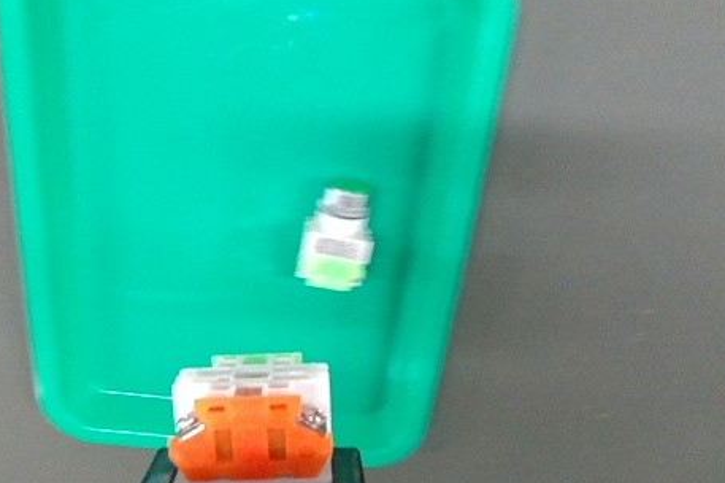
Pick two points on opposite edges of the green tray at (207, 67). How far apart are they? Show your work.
Real span ≈ 26.3 cm
Edge pixels: (12, 163), (476, 208)
Span in pixels = √((476 − 12)² + (208 − 163)²) = 466 px
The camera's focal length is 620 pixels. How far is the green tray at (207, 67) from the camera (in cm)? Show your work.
Distance = focal length × real span / span in pixels = 620 × 26.3 / 466 = 35.0 cm
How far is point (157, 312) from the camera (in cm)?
41.4
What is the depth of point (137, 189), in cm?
37.8
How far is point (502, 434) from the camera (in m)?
0.452
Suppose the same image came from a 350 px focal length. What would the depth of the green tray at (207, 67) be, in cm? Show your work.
Distance = focal length × real span / span in pixels = 350 × 26.3 / 466 = 19.8 cm
